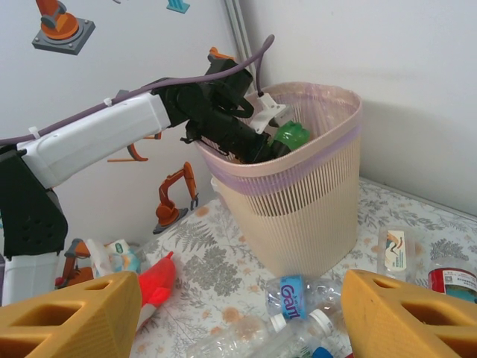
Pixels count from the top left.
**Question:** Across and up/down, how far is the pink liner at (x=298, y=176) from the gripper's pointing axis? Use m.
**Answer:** 0.080m to the right, 0.102m down.

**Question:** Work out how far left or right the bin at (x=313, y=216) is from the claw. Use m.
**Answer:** 0.115m to the right.

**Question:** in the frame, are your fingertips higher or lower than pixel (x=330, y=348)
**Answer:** Higher.

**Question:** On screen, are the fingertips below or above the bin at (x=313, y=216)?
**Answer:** Below.

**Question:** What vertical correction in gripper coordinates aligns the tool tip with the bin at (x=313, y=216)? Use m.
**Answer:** 0.183m down.

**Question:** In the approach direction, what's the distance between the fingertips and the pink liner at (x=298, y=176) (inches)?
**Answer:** Roughly 11.4in.

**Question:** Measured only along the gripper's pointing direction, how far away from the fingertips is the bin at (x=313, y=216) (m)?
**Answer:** Roughly 0.315m.

